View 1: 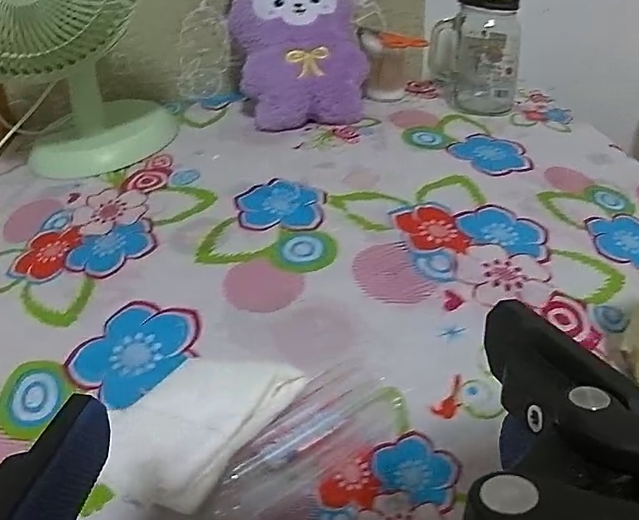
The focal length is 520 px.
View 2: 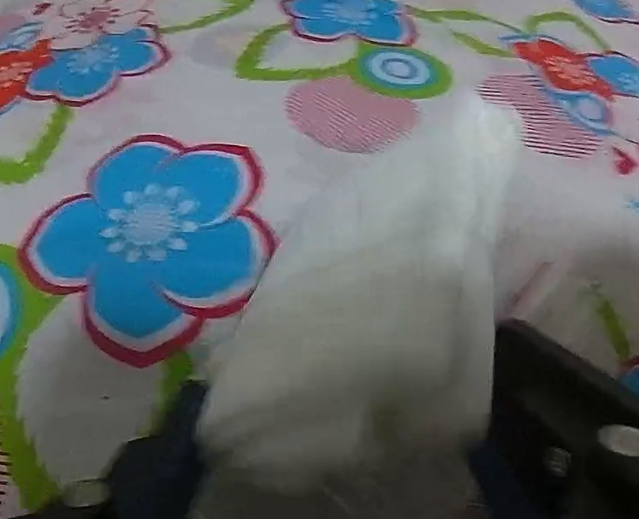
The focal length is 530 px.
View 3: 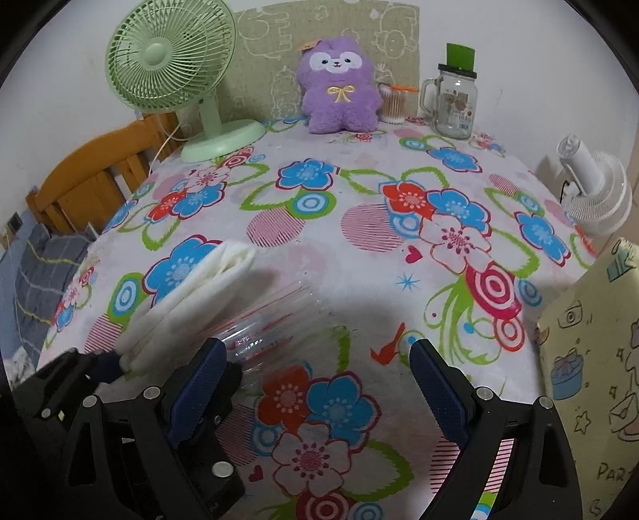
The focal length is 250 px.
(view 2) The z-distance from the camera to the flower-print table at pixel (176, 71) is 9 inches.
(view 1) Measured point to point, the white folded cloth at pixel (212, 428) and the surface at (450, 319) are 6 inches apart.
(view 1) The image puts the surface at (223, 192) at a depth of 17 inches.
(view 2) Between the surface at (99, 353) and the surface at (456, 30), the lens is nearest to the surface at (99, 353).
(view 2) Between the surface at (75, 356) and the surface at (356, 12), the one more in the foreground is the surface at (75, 356).
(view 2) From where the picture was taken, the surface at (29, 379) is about 5 inches away.
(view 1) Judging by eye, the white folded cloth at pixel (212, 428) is 8 inches from the camera.
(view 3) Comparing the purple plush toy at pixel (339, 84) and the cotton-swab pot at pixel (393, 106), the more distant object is the cotton-swab pot.
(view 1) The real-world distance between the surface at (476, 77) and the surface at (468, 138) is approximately 3 inches.
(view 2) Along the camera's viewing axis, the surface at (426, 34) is 10 inches out.
